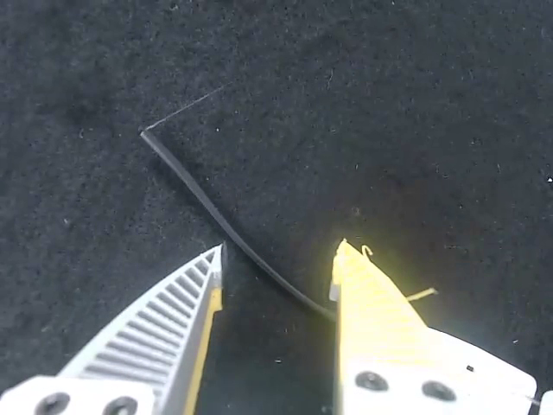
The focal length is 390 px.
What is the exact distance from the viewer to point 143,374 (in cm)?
7.7

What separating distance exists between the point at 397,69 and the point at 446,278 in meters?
0.10

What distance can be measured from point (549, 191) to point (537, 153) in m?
0.02

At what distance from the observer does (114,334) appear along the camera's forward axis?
0.09 metres

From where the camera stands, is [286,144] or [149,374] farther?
[286,144]

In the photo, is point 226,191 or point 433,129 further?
point 433,129

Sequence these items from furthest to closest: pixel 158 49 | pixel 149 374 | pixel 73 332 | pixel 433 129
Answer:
pixel 433 129
pixel 158 49
pixel 73 332
pixel 149 374

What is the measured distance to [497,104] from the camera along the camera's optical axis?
0.19m

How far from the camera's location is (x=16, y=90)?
0.484ft

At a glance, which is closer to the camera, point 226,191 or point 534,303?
point 226,191

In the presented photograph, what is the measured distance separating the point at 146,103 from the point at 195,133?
0.073 feet

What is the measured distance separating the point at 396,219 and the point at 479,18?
0.11 metres

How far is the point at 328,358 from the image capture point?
6.12 inches

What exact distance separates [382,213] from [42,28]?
0.15 meters

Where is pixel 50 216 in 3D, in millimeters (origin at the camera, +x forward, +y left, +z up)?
(143, 78, -5)

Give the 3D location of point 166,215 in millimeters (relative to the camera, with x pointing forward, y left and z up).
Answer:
(151, 38, -5)

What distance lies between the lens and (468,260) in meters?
0.17

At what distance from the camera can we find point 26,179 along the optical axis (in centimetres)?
14.4

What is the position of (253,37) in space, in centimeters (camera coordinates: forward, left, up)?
(17.0, 0.5, 7.0)

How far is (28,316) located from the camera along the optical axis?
0.449 feet

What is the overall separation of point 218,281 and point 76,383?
4.6 cm

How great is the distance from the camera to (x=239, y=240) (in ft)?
0.51

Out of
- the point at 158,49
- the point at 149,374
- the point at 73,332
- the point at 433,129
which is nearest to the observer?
the point at 149,374
